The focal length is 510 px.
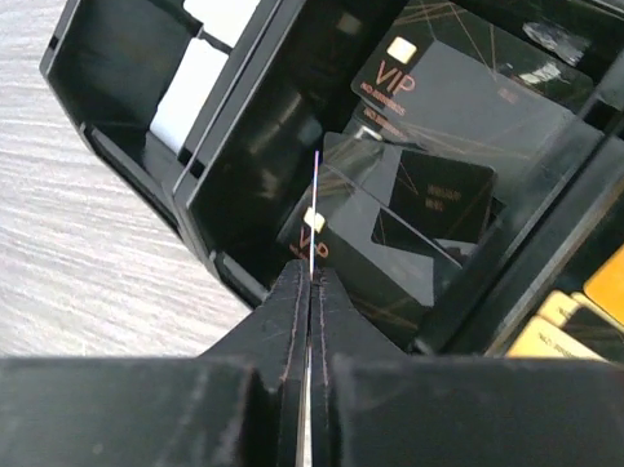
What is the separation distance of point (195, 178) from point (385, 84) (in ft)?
0.297

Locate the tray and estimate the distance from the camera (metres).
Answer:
(98,5), 0.249 metres

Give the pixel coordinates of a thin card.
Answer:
[315, 205]

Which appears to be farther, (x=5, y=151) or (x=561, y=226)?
(x=5, y=151)

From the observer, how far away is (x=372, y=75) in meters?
0.219

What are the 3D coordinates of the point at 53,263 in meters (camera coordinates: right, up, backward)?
(-0.188, -0.022, -0.369)

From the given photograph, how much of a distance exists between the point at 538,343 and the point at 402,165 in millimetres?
90

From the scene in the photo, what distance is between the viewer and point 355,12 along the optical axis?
0.639ft

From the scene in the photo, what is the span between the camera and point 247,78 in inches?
7.33

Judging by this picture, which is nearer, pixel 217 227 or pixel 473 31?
pixel 473 31

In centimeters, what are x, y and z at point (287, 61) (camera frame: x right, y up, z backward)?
(-0.9, 6.4, -18.7)

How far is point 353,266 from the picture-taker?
233 mm

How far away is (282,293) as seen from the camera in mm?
120

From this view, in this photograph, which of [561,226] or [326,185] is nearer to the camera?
[561,226]

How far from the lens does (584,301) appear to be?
0.624 ft

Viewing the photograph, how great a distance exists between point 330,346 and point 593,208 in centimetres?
8.7

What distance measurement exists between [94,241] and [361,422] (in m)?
0.349

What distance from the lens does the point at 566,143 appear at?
135 mm

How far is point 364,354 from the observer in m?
0.085
